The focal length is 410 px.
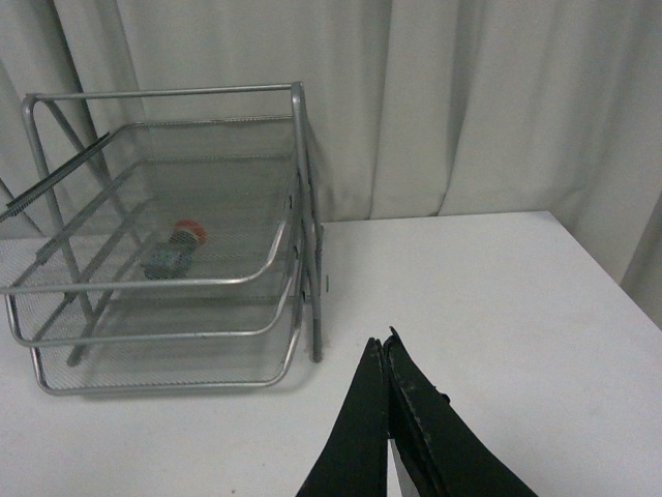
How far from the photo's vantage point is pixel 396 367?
0.084 metres

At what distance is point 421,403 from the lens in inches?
2.93

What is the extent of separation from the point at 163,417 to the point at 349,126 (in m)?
0.432

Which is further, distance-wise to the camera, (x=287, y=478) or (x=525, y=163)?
(x=525, y=163)

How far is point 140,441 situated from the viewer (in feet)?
1.263

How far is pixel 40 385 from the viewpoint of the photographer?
0.391 metres

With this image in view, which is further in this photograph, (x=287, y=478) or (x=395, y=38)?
(x=395, y=38)

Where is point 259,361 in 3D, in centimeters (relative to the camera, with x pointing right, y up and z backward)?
(-8.0, -12.0, -45.5)

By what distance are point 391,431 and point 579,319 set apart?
1.648 ft

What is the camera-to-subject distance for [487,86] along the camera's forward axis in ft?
1.791

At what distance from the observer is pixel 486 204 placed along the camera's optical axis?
0.672 m

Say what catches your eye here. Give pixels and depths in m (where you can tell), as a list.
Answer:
- rack (299, 207): 0.432 m
- button (176, 249)

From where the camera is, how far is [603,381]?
16.56 inches

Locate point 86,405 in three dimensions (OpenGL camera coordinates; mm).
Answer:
(-252, -156, -419)

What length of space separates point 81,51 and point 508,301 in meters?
0.613

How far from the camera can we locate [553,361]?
0.444 m

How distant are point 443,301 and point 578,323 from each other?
15.9 centimetres

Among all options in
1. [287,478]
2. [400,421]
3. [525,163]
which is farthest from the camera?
[525,163]
